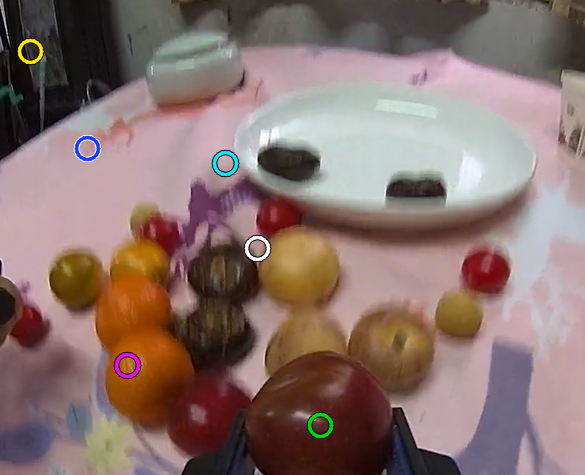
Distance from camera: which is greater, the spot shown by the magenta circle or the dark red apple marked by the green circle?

Looks like the spot shown by the magenta circle.

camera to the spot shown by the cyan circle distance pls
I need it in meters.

Around 0.390 meters.

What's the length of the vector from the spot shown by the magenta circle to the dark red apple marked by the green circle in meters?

~0.119 meters

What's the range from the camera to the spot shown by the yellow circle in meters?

Looks like 1.392 meters.

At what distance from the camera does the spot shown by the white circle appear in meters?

The camera is 0.283 meters from the spot shown by the white circle.

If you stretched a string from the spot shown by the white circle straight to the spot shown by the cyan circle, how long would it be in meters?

Close to 0.138 meters.

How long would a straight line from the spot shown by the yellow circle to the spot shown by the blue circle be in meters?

Best guess: 1.440 meters.

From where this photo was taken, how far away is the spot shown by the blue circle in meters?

About 0.473 meters.

